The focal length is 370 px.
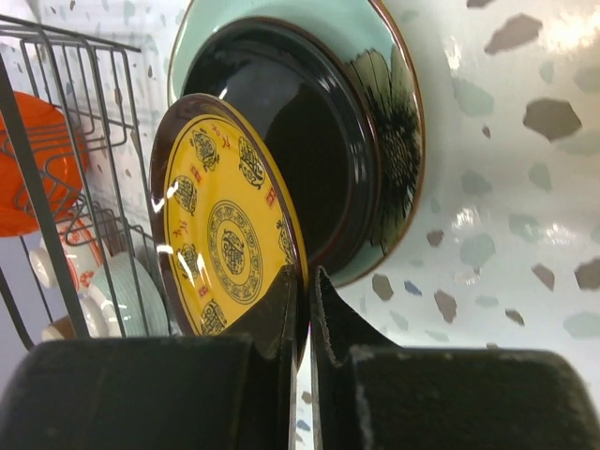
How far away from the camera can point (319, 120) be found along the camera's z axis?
0.631ft

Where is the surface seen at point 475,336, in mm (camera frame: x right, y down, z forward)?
(95, 60, 207)

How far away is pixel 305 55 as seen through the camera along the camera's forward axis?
174 millimetres

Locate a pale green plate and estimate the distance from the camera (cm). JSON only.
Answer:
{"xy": [375, 37], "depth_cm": 16.5}

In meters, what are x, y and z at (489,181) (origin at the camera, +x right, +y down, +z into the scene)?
(0.087, -0.024, 0.175)

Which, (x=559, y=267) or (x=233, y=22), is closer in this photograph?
(x=559, y=267)

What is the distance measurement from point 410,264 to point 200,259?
0.415ft

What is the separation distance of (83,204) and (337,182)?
393mm

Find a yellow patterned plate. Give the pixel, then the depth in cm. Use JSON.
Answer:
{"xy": [220, 225], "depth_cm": 19.8}

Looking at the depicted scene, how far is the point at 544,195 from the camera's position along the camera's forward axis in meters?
0.163

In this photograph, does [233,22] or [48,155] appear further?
[48,155]

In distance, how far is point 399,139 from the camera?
17.9 cm

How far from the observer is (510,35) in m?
0.150

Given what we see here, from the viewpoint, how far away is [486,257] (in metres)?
0.189

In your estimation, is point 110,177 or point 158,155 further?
point 110,177

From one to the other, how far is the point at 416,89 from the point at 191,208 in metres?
0.140

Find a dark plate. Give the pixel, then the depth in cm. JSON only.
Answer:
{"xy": [328, 141], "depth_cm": 19.2}

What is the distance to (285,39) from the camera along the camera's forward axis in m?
0.176

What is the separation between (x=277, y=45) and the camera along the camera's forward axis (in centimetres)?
18.2

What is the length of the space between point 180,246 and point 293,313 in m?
0.162
